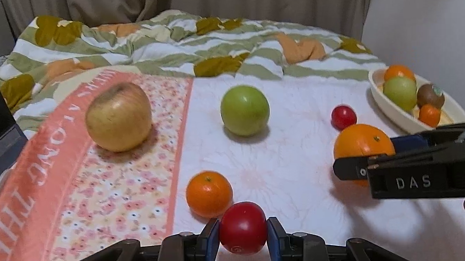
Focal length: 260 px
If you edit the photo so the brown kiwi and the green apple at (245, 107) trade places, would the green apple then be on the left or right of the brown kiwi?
Right.
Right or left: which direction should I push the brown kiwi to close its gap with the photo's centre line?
Left.
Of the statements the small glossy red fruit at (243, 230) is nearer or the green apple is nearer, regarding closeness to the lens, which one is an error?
The green apple is nearer.
